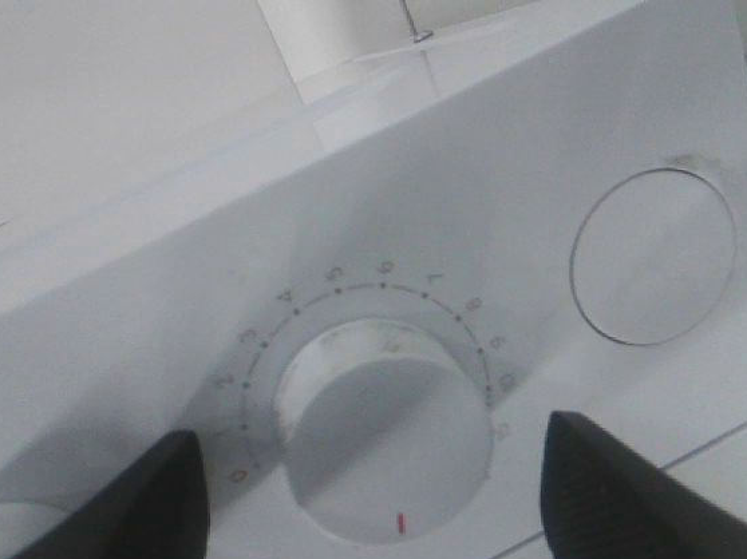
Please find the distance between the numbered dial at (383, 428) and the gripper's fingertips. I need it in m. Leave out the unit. 0.013
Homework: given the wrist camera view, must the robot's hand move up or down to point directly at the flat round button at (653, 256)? up
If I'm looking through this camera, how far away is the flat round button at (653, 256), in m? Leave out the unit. 0.131
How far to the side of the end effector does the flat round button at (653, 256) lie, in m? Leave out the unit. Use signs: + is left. -0.058
